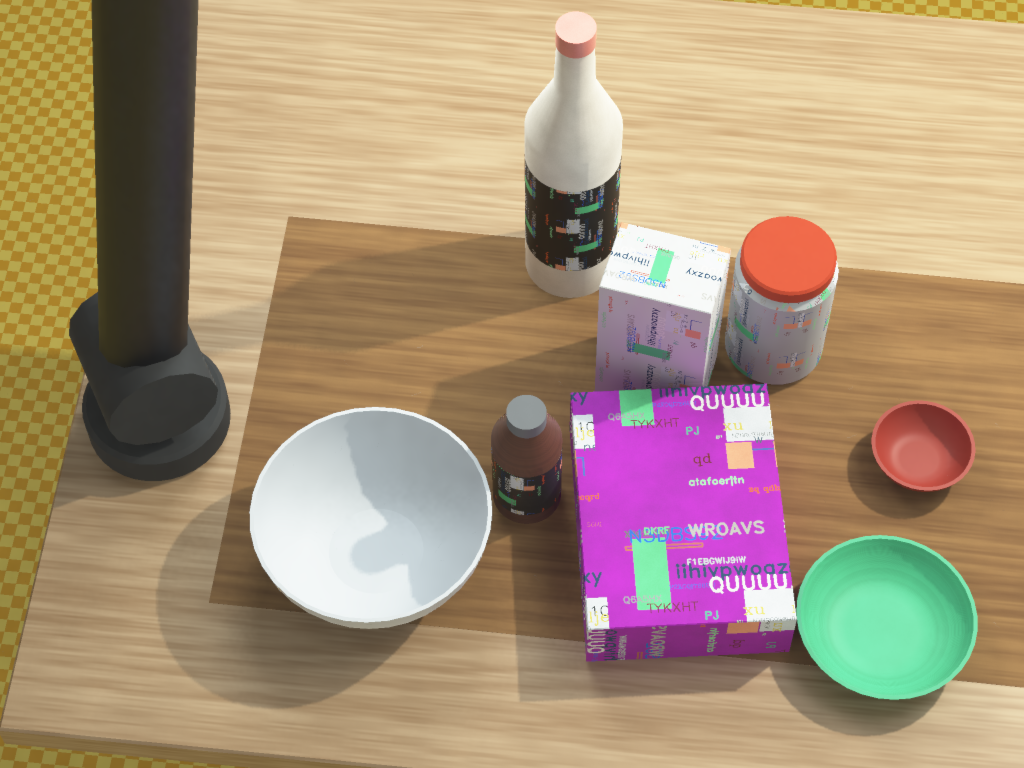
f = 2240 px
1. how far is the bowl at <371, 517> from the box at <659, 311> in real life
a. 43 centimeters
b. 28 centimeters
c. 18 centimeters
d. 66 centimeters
b
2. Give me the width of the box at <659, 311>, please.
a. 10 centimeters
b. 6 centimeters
a
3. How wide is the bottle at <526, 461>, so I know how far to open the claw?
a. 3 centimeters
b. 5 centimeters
b
